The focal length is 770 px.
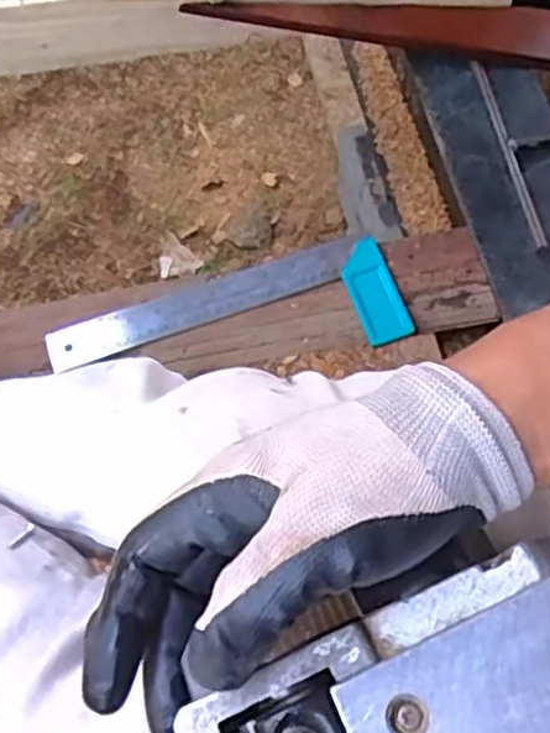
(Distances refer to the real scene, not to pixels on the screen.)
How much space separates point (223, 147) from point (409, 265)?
1202 mm

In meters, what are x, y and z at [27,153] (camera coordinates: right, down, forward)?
(-0.579, -0.500, 1.812)

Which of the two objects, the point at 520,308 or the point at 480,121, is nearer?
the point at 520,308

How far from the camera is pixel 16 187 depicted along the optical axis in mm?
1780

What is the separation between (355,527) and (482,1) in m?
0.579

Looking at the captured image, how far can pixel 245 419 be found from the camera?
1.277ft

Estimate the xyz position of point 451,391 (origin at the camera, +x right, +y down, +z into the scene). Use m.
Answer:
(0.058, 0.008, 0.251)

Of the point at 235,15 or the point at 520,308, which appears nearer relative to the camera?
the point at 520,308

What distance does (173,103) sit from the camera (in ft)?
6.082

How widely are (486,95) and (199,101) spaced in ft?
4.419

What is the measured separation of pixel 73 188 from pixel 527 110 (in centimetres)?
134.6

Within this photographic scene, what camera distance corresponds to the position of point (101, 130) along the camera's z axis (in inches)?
73.07

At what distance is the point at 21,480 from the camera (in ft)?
1.583

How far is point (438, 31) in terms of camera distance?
63.6 cm

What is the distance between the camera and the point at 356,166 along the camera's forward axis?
144.1cm

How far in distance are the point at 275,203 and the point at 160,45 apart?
1086mm

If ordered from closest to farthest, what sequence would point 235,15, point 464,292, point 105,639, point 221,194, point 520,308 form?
point 105,639 → point 520,308 → point 235,15 → point 464,292 → point 221,194

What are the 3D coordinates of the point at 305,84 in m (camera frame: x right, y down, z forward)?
(0.076, -0.695, 1.868)

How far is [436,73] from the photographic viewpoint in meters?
0.644

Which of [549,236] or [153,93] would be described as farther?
[153,93]

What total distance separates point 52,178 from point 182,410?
152.0 cm

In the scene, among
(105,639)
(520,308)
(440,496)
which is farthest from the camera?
(520,308)

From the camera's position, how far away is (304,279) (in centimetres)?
69.8
